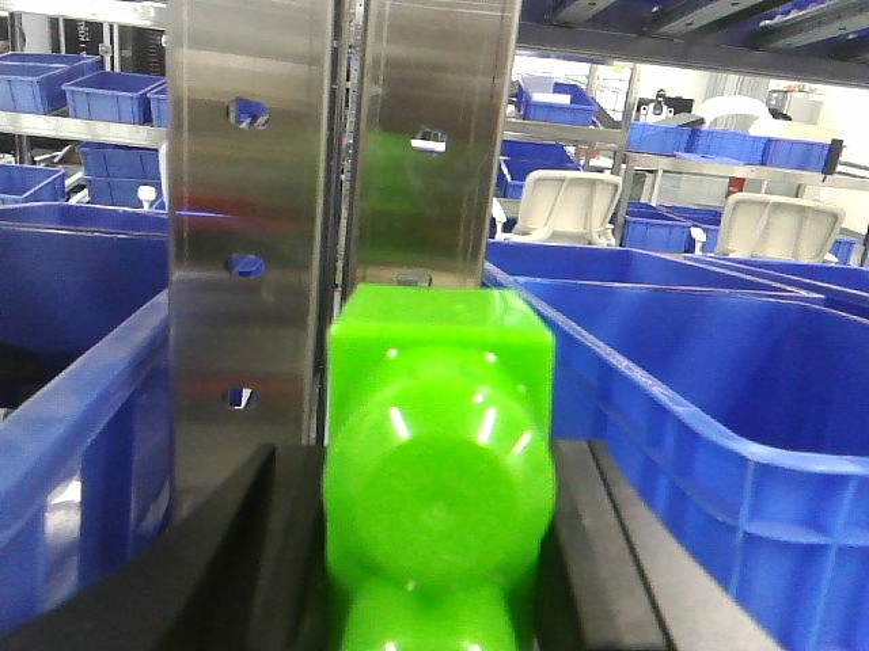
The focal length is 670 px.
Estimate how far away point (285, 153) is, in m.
0.206
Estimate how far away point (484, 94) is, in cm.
21.8
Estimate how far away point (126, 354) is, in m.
0.235
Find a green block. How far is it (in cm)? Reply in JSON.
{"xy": [439, 484], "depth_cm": 8.5}
